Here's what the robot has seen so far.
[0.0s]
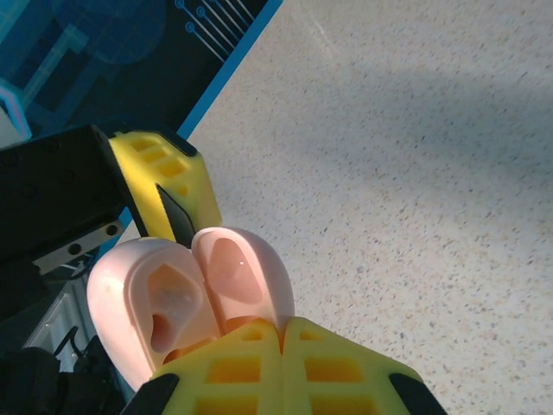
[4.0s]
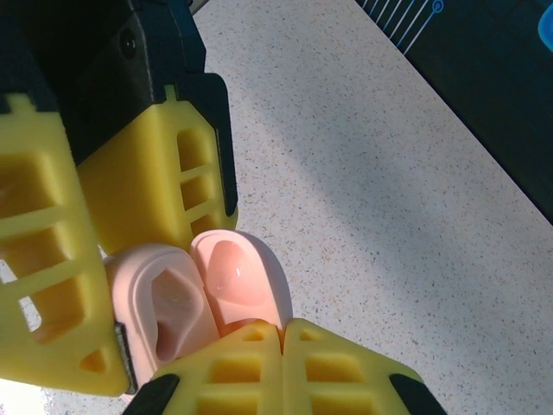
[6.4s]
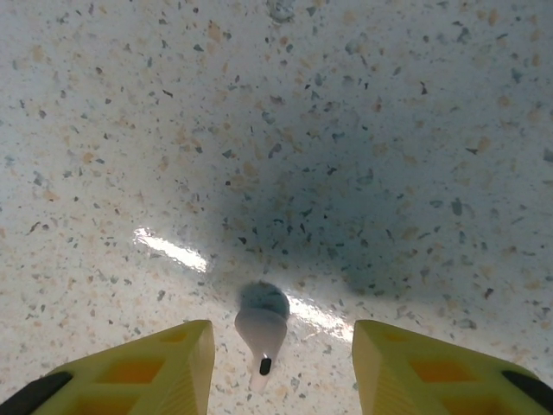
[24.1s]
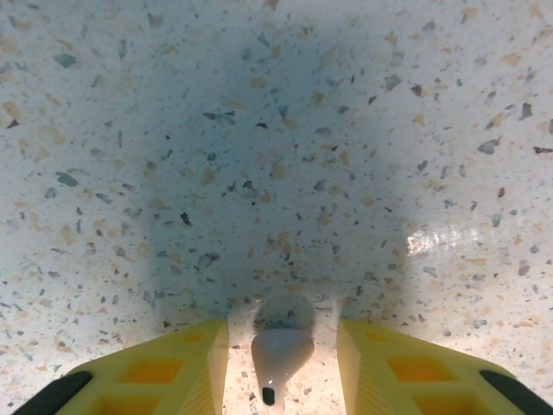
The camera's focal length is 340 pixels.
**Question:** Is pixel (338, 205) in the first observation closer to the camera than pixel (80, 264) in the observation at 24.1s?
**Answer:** No.

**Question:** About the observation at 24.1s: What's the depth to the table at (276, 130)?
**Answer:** Roughly 7.4 centimetres.

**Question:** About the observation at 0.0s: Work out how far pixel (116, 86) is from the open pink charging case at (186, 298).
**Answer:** Roughly 65.2 centimetres.

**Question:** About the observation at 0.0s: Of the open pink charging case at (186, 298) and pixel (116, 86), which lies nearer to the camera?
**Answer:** The open pink charging case at (186, 298).

